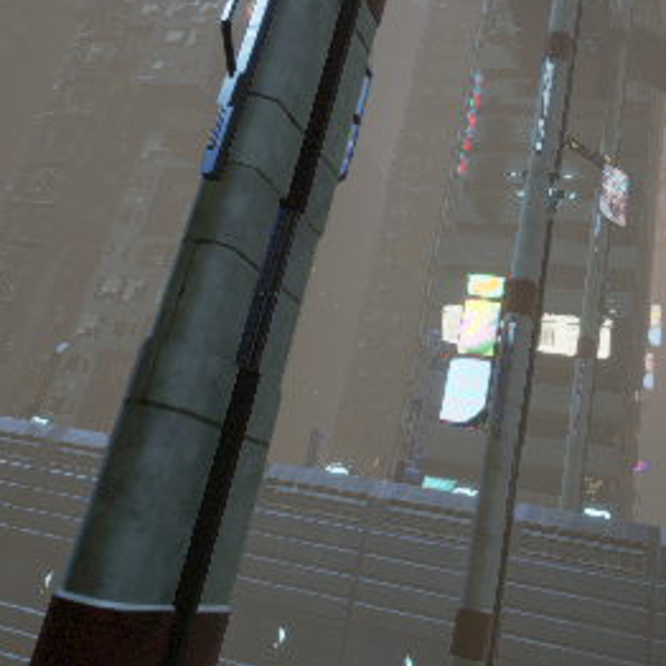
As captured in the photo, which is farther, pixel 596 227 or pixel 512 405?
pixel 596 227

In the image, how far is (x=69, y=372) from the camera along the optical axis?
209 feet

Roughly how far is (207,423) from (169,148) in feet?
202

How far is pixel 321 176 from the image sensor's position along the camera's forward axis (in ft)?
34.3

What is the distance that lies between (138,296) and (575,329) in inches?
1313

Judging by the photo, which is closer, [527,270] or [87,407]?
[527,270]

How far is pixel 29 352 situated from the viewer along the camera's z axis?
2584 inches

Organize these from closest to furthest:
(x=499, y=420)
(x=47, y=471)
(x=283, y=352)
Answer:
(x=283, y=352), (x=499, y=420), (x=47, y=471)

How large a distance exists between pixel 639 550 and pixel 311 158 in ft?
91.8

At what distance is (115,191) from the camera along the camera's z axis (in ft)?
222

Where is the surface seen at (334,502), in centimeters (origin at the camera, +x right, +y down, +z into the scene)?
(33, 725, 3837)

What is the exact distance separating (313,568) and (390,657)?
4.81m

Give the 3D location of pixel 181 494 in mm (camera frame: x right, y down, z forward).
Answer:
(-1419, 1503, 8617)

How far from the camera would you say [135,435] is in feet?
27.6

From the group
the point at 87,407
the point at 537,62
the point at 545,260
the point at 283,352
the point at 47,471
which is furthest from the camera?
the point at 87,407

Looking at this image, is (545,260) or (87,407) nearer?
(545,260)

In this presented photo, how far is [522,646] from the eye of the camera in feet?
108

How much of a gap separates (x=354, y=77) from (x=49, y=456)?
37.7 m

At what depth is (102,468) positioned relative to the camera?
336 inches

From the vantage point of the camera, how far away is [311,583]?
3696 centimetres

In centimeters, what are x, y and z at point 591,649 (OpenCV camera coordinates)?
(997, 1174, 3195)

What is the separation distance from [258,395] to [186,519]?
160 cm

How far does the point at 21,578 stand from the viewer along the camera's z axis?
4280cm
